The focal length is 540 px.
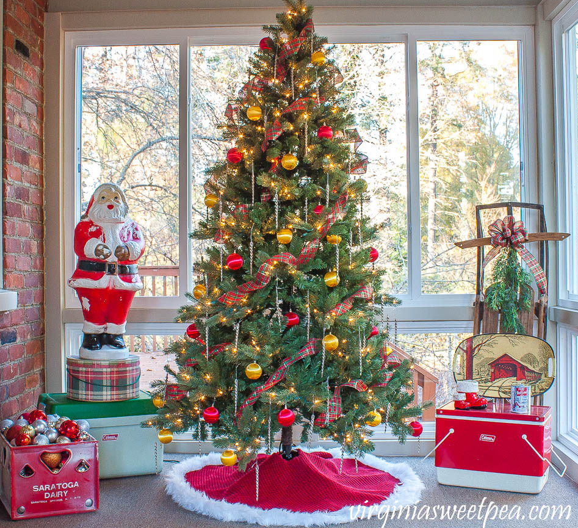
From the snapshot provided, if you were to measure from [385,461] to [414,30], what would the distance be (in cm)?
238

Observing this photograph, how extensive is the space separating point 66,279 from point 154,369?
720 mm

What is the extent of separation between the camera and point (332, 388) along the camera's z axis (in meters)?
2.31

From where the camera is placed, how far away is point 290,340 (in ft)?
7.36

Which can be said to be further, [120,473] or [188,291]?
[188,291]

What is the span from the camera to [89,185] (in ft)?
10.3

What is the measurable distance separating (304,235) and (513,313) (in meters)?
1.29

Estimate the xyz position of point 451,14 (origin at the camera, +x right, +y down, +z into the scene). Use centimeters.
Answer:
(92, -141, 305)

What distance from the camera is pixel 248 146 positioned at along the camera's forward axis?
7.70 ft

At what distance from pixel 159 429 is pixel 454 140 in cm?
222

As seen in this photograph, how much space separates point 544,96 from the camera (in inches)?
119

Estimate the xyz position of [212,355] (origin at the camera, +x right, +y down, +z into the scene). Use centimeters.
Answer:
(-33, 39, 230)

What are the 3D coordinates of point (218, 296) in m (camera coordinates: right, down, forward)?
(-0.30, 0.14, 2.28)

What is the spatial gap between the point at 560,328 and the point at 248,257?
181 centimetres

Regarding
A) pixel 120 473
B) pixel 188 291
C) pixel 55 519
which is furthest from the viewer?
pixel 188 291

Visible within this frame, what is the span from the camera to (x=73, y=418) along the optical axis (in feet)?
8.38

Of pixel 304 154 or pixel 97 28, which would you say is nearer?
pixel 304 154

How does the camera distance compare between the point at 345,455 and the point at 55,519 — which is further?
the point at 345,455

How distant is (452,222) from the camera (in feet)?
10.2

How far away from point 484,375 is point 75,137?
2.60m

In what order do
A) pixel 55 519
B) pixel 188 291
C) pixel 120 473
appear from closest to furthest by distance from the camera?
1. pixel 55 519
2. pixel 120 473
3. pixel 188 291

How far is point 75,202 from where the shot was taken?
122 inches

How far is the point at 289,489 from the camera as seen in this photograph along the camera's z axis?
2.31 meters
